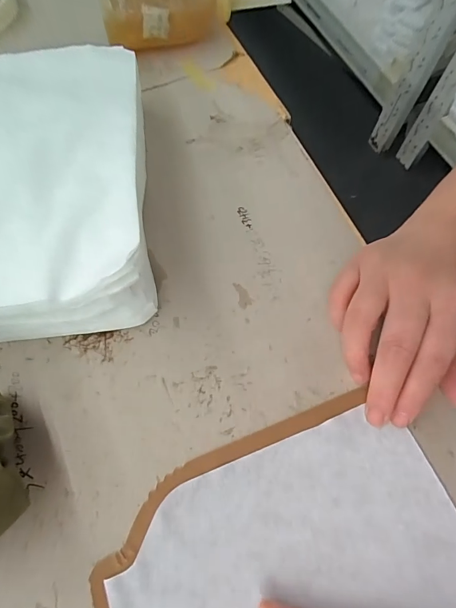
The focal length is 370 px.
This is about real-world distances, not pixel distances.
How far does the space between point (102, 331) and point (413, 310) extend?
8.03 inches

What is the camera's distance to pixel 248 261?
294 millimetres

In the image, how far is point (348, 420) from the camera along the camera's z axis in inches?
9.47

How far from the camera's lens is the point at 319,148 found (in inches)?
63.75

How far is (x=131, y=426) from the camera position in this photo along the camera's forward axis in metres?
0.232

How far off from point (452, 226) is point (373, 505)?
19.7 centimetres

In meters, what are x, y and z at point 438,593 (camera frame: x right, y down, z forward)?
(0.120, 0.166, 0.200)

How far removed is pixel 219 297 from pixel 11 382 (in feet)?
0.524

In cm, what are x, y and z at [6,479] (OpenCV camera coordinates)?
(-12.0, 9.5, 18.3)

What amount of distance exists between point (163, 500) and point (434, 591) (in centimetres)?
16.4

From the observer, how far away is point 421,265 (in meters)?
0.241

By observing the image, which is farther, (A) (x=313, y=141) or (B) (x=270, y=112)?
(A) (x=313, y=141)

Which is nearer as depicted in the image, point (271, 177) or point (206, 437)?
point (206, 437)

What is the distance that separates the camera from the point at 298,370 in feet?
0.838

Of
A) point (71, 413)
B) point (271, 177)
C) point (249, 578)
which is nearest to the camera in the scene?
point (249, 578)

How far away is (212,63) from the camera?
0.383 m

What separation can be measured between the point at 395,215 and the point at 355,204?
0.481ft

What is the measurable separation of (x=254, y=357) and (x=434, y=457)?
0.130 meters

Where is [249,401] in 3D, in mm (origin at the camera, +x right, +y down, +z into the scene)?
(14, 67, 245)

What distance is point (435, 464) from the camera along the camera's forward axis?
0.757ft

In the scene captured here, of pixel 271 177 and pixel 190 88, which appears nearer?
pixel 271 177

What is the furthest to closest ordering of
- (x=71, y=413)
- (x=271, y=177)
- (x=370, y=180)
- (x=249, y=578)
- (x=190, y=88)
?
(x=370, y=180)
(x=190, y=88)
(x=271, y=177)
(x=71, y=413)
(x=249, y=578)

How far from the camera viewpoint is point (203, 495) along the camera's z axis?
0.216m
